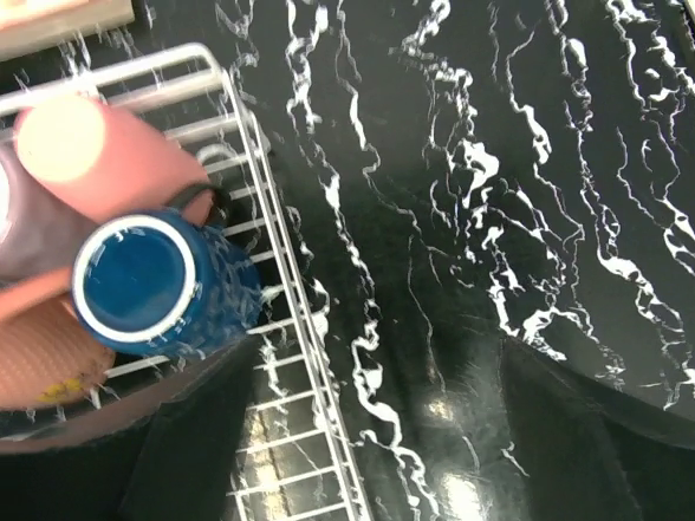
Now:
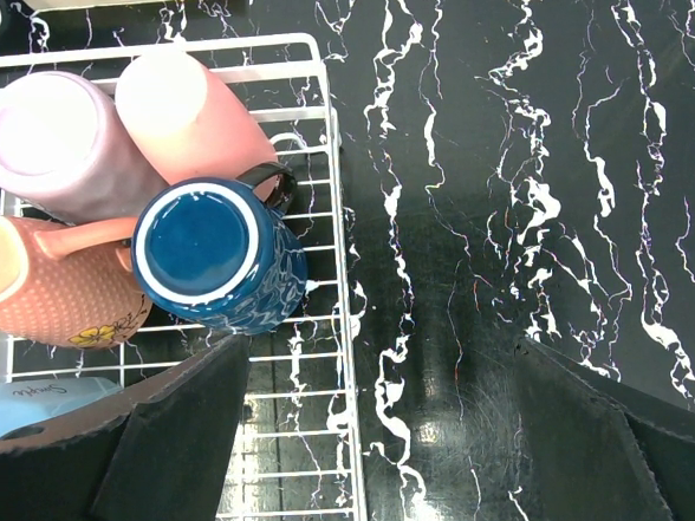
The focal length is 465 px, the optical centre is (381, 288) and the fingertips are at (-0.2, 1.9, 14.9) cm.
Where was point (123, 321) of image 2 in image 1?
[89, 370]
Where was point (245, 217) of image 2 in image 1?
[176, 243]
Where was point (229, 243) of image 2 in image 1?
[166, 271]
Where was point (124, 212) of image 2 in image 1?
[62, 261]
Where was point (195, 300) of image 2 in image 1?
[148, 335]
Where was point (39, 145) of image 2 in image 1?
out of view
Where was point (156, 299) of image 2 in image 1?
[108, 343]
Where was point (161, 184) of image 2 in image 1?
[91, 226]
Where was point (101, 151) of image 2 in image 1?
[19, 209]
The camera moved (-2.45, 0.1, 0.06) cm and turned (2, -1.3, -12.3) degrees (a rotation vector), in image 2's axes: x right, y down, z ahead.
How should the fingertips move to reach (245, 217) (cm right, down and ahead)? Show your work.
In image 1: (176, 243)
Lens distortion: small
With the camera's turn undone = (176, 243) rotated by (-2, 1.3, 12.3) degrees = (202, 219)
Disparity in x = 202 - 245 = -43 px
Pixels from centre = 202 - 381 = -179 px
Depth = (focal length * move right - pixels from centre * move ahead) / disparity = (465 * (-2.45) - (-179) * 0.06) / (-43) = (-1139.25 - (-10.74)) / (-43) = -1128.51 / (-43) = 26.2 cm
Right of the camera = (x - centre x) * depth / focal length = (245 - 381) * 26.2 / 465 = -7.7 cm
Down from the camera = (y - centre y) * depth / focal length = (217 - 288) * 26.2 / 465 = -4.0 cm
Offset = (right, down, depth) - fingertips = (-7.7, -4.0, 26.2) - (-0.2, 1.9, 14.9) = (-7.5, -5.9, 11.3) cm
If I closed now, would that point be between the fingertips? no
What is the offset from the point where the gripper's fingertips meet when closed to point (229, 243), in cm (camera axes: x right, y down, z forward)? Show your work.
In image 1: (166, 271)
Lens distortion: small
With the camera's turn undone = (166, 271) rotated by (-2, 1.3, 12.3) degrees = (186, 243)
Disparity in x = 186 - 229 = -43 px
Pixels from centre = 186 - 381 = -195 px
Depth = (focal length * move right - pixels from centre * move ahead) / disparity = (465 * (-2.45) - (-195) * 0.06) / (-43) = (-1139.25 - (-11.7)) / (-43) = -1127.55 / (-43) = 26.2 cm
Right of the camera = (x - centre x) * depth / focal length = (229 - 381) * 26.2 / 465 = -8.6 cm
Down from the camera = (y - centre y) * depth / focal length = (243 - 288) * 26.2 / 465 = -2.5 cm
Offset = (right, down, depth) - fingertips = (-8.6, -2.5, 26.2) - (-0.2, 1.9, 14.9) = (-8.4, -4.4, 11.3) cm
If I closed now, would that point be between the fingertips? no
